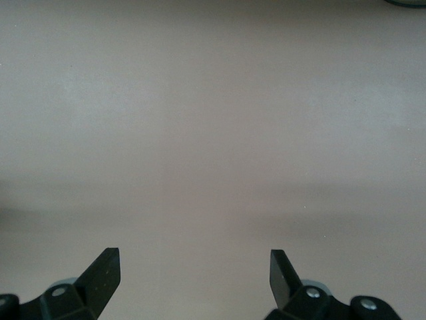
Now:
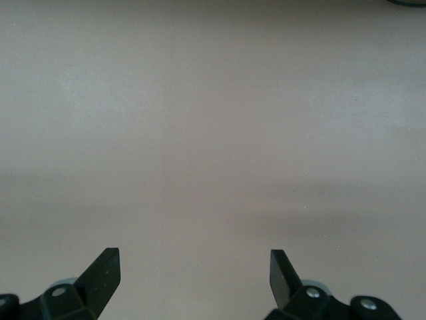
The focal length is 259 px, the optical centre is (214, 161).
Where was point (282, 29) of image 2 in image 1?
[282, 29]
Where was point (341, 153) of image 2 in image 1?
[340, 153]
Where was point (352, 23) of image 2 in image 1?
[351, 24]
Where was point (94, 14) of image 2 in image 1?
[94, 15]
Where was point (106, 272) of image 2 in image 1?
on the gripper
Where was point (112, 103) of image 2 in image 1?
[112, 103]
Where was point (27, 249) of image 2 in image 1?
[27, 250]
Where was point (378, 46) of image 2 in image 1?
[377, 47]
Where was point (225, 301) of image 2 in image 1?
[226, 301]
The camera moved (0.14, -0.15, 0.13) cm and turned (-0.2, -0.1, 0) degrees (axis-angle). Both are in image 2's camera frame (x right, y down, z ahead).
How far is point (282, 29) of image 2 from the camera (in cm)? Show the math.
Same point in image 1: (282, 29)
Lens distortion: small
Without the rotation = (282, 29) rotated by (0.2, 0.1, 0) degrees = (283, 28)
Parallax in x = 283 - 282 = 1 px, too small to triangulate
Estimated depth ≈ 49.8 cm
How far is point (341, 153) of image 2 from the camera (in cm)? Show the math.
Same point in image 1: (340, 153)
Lens distortion: small
Without the rotation = (340, 153) rotated by (0.2, 0.1, 0) degrees = (341, 152)
Parallax in y = 152 - 153 = -1 px, too small to triangulate
Estimated depth ≈ 52.7 cm
